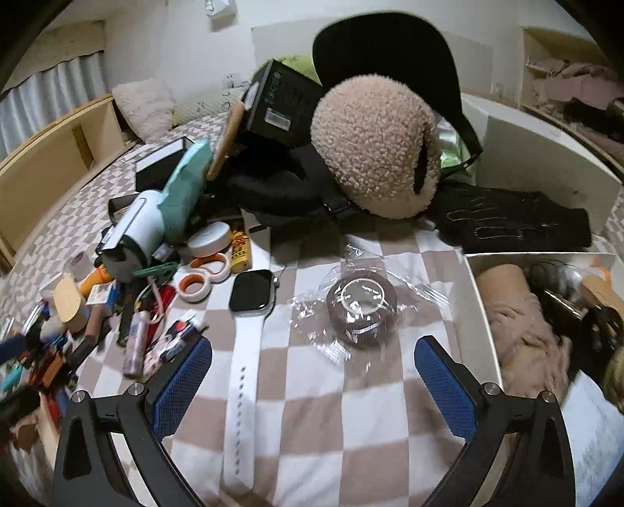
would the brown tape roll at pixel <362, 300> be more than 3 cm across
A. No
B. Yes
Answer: B.
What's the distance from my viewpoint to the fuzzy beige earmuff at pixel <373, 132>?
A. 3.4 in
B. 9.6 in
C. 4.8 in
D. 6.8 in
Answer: D.
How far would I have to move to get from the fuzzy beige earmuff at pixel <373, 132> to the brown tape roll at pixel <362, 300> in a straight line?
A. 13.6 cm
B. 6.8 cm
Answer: A.
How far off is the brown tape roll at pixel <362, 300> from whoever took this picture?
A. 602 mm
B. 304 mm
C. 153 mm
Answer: C.
